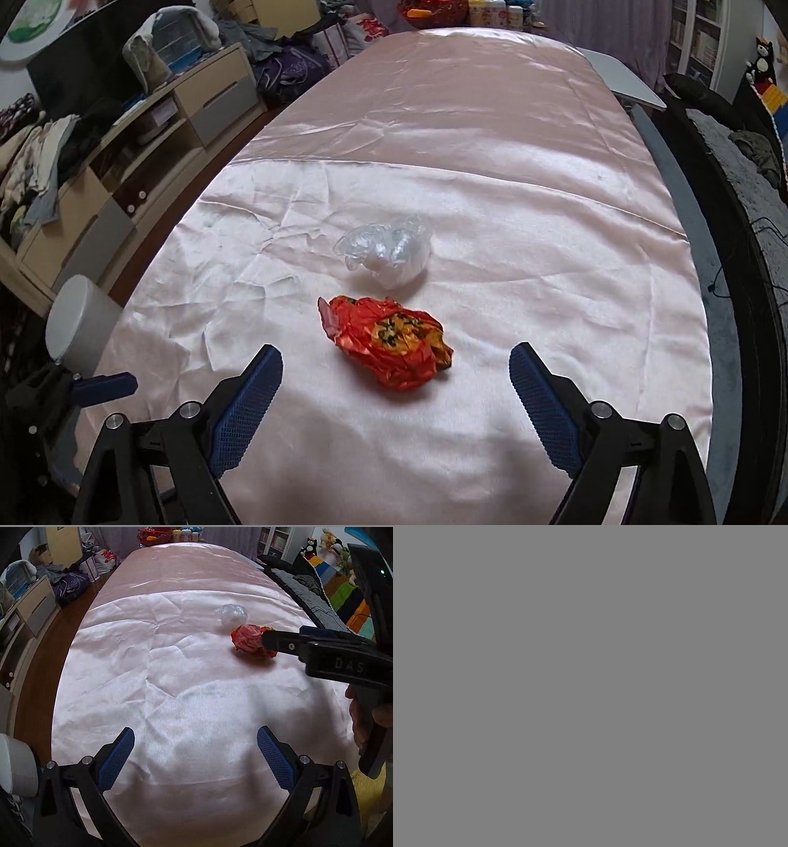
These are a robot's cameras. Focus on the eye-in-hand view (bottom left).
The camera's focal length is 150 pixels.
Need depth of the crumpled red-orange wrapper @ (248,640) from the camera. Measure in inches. Somewhere near 6.6 in.
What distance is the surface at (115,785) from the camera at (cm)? 11.3 cm.
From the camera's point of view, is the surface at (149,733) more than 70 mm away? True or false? true
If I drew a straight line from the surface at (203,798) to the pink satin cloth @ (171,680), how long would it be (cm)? About 13.3 cm apart.
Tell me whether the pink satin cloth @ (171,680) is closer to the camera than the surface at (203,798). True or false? false
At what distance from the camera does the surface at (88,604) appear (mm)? The depth is 916 mm.
